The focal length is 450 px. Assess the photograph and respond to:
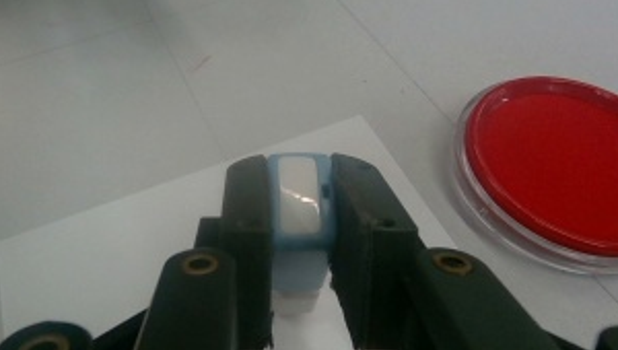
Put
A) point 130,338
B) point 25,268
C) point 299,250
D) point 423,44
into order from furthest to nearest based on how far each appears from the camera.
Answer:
1. point 423,44
2. point 25,268
3. point 299,250
4. point 130,338

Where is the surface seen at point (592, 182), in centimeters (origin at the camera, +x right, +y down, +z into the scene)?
(9.7, 0.2, 16.6)

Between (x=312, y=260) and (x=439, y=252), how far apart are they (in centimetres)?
2.7

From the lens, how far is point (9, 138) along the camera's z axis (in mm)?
170

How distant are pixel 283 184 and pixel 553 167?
118mm

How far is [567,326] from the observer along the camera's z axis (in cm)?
15.0

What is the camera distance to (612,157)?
0.172 metres

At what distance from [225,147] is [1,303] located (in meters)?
0.095

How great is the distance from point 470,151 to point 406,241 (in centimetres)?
10.3

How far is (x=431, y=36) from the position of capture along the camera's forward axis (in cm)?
22.3

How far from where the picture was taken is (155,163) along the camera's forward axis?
0.555 ft

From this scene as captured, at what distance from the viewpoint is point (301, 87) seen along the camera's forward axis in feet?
0.648

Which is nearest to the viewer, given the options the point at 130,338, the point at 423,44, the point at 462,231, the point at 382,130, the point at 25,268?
the point at 130,338

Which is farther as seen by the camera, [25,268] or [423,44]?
[423,44]

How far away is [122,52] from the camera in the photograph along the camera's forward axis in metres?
0.201

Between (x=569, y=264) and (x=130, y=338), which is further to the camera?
(x=569, y=264)

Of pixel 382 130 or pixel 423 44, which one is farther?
pixel 423 44

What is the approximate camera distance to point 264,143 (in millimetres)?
179

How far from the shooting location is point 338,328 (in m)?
0.142

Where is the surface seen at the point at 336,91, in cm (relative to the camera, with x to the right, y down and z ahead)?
(1.2, -3.6, 19.8)

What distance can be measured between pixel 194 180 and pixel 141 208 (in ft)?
0.074

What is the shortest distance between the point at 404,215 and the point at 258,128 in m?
0.113

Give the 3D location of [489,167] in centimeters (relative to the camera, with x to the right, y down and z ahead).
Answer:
(6.3, -0.3, 16.5)
